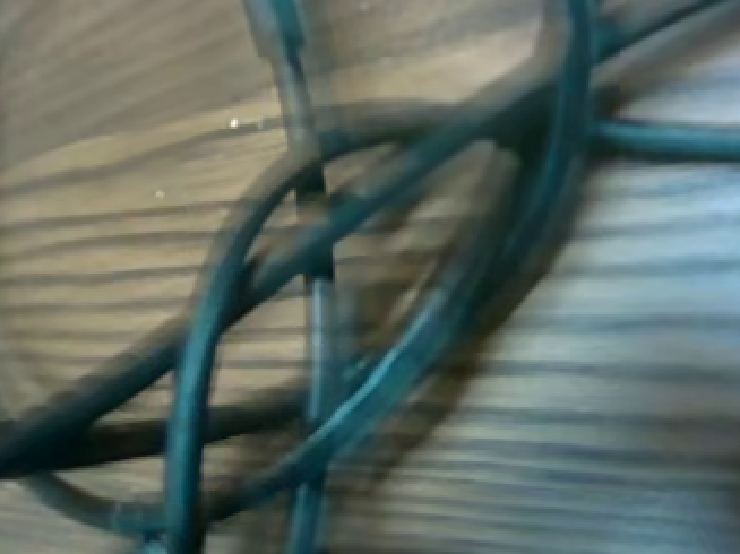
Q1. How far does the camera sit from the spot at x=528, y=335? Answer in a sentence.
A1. The depth is 0.10 m.

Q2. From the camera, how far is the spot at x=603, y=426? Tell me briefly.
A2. 0.09 m from the camera.

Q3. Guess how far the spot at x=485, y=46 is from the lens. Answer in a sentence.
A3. The spot at x=485, y=46 sits about 0.11 m away.

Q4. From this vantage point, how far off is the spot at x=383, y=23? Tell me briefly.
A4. About 0.12 m.

